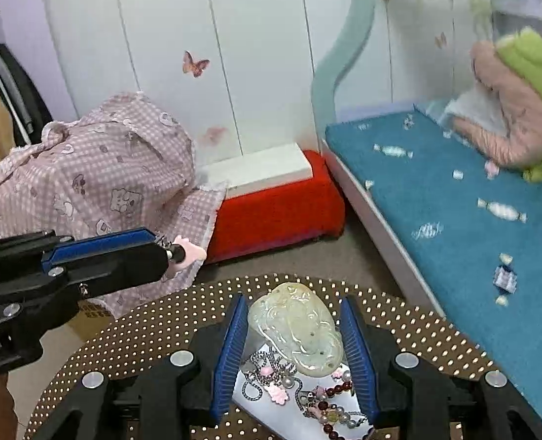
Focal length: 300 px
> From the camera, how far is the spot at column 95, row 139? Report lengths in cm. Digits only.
79.6
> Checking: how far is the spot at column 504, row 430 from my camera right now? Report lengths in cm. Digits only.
4.1
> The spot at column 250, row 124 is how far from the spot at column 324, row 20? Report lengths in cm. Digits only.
60.6
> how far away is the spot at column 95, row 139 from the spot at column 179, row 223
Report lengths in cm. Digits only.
50.0
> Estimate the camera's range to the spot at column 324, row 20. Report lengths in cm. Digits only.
113.0
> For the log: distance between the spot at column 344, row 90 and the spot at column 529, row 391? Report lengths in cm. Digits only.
137.0
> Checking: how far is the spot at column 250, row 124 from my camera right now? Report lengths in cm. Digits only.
139.3
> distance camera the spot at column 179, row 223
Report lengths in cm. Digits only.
118.7
